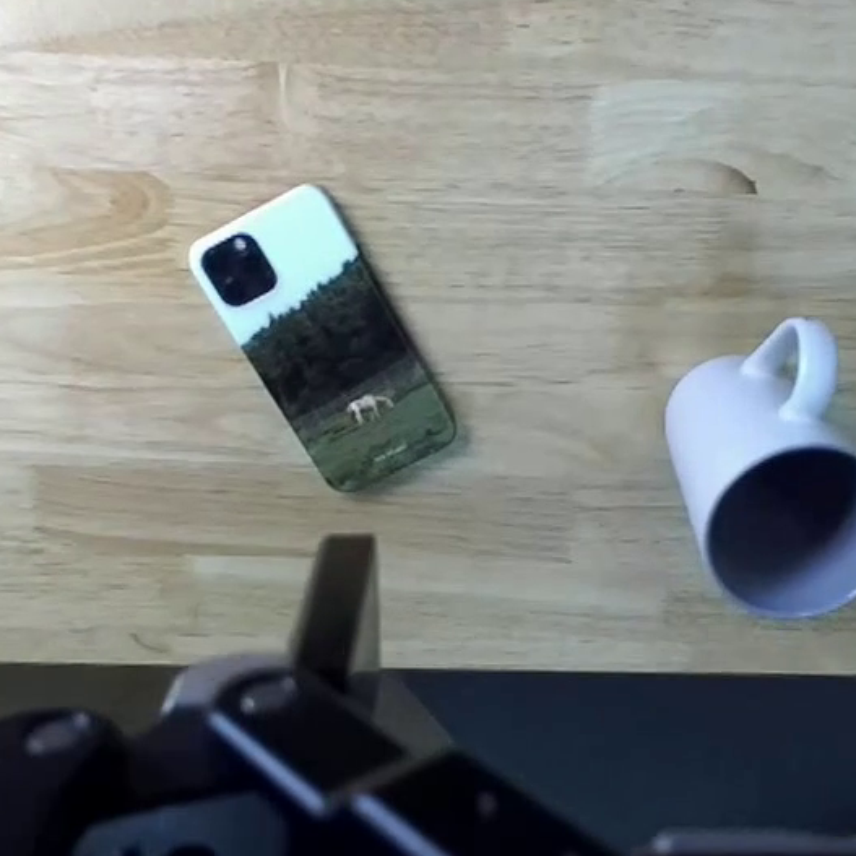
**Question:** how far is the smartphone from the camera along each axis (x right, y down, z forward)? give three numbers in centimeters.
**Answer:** (-8.7, -6.8, 57.1)

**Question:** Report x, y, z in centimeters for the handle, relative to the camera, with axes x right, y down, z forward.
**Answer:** (13.5, -4.1, 49.9)

